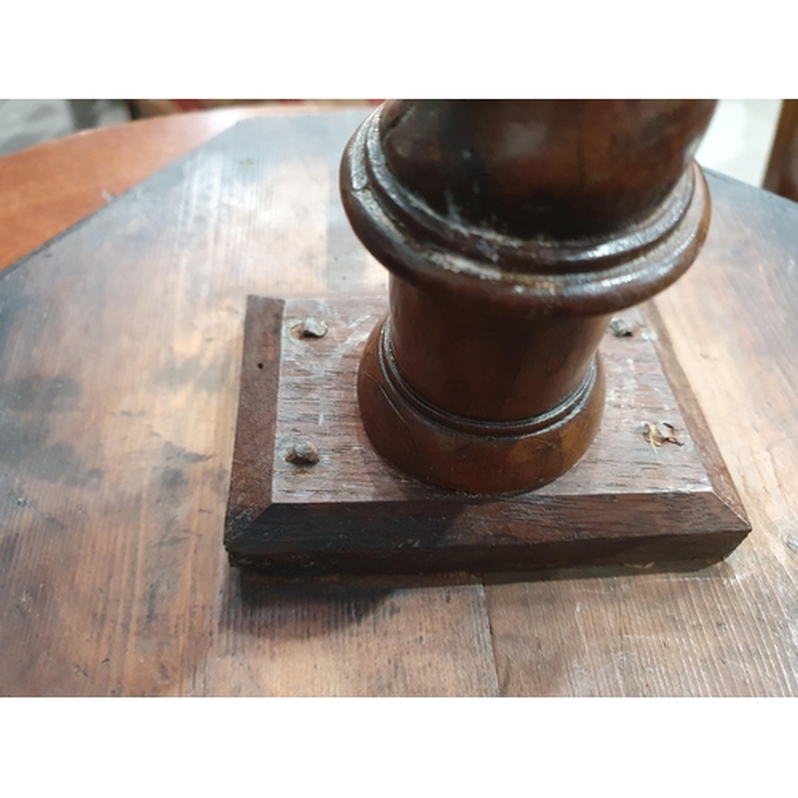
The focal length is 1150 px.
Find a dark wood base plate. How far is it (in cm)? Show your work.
Position in the image: (446, 524)
Endpoints: (235, 447), (733, 490)
Size in the image = √((733 − 235)² + (490 − 447)²) = 500 px
Real size ≈ 16.5 cm
Depth = focal length × real size ÷ size in the image = 1150 × 16.5 ÷ 500 = 38.0 cm
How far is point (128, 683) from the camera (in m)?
0.358
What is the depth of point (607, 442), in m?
0.388
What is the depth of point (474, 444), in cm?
36.1
